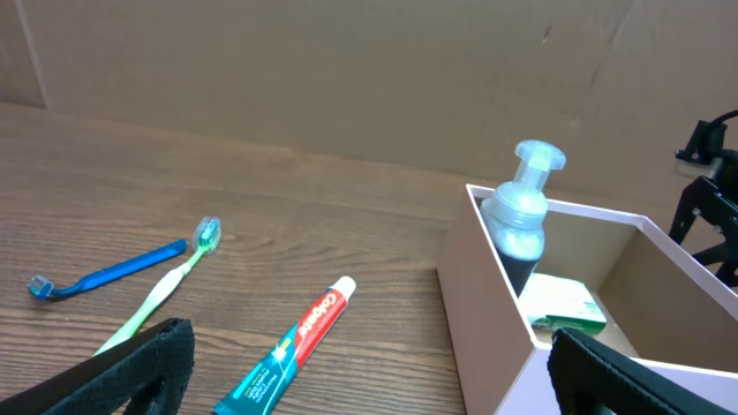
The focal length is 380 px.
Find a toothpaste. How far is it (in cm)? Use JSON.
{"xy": [255, 387], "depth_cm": 24.2}
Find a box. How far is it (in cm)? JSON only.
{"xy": [670, 306], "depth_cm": 31.7}
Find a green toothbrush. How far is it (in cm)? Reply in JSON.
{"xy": [205, 238], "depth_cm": 34.8}
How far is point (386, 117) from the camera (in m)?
0.57
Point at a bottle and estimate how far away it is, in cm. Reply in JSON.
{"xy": [516, 208], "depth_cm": 27.9}
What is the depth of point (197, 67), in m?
0.53
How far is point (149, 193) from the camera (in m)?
0.42
